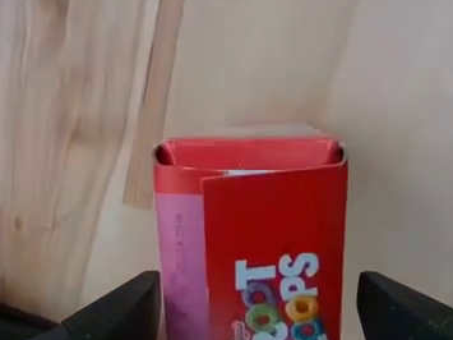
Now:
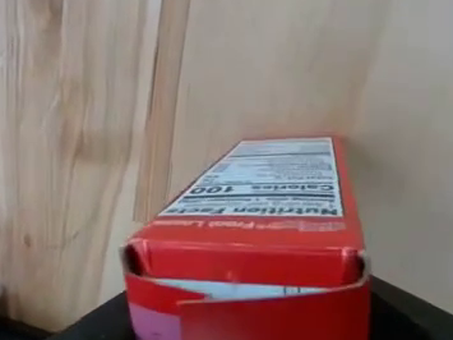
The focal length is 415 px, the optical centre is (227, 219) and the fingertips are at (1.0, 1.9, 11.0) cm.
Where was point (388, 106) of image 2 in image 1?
[353, 101]
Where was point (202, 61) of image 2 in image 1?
[192, 56]
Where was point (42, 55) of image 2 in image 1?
[47, 46]
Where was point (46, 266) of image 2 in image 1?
[34, 248]
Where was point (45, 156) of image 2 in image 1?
[42, 139]
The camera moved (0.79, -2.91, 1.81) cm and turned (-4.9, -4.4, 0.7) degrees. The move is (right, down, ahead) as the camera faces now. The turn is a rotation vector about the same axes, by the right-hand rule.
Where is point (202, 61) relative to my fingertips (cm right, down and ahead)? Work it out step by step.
Match in image 1: (192, 56)
Lens distortion: small
With the camera's turn undone = (192, 56) rotated by (4.9, 4.4, -0.7) degrees = (221, 14)
Disparity in y = 14 − 61 = -47 px
Pixels from centre = 14 − 219 = -205 px
Depth = (focal length × move down − pixels from centre × move ahead) / disparity = (415 × (-2.91) − (-205) × 1.81) / (-47) = (-1207.65 − (-371.05)) / (-47) = -836.6 / (-47) = 17.8 cm
Right of the camera = (x − centre x) × depth / focal length = (202 − 227) × 17.8 / 415 = -1.1 cm
Down from the camera = (y − centre y) × depth / focal length = (61 − 219) × 17.8 / 415 = -6.8 cm
From the fingertips = (right, down, depth) − fingertips = (-1.1, -6.8, 17.8) − (1.0, 1.9, 11.0) = (-2.1, -8.7, 6.8) cm
Between the fingers? no
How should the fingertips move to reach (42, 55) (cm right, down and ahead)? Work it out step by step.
Match in image 1: (47, 46)
Lens distortion: small
With the camera's turn undone = (47, 46) rotated by (4.9, 4.4, -0.7) degrees = (75, 11)
Disparity in y = 11 − 55 = -44 px
Pixels from centre = 11 − 219 = -208 px
Depth = (focal length × move down − pixels from centre × move ahead) / disparity = (415 × (-2.91) − (-208) × 1.81) / (-44) = (-1207.65 − (-376.48)) / (-44) = -831.17 / (-44) = 18.9 cm
Right of the camera = (x − centre x) × depth / focal length = (42 − 227) × 18.9 / 415 = -8.4 cm
Down from the camera = (y − centre y) × depth / focal length = (55 − 219) × 18.9 / 415 = -7.5 cm
From the fingertips = (right, down, depth) − fingertips = (-8.4, -7.5, 18.9) − (1.0, 1.9, 11.0) = (-9.4, -9.4, 7.9) cm
Between the fingers? no
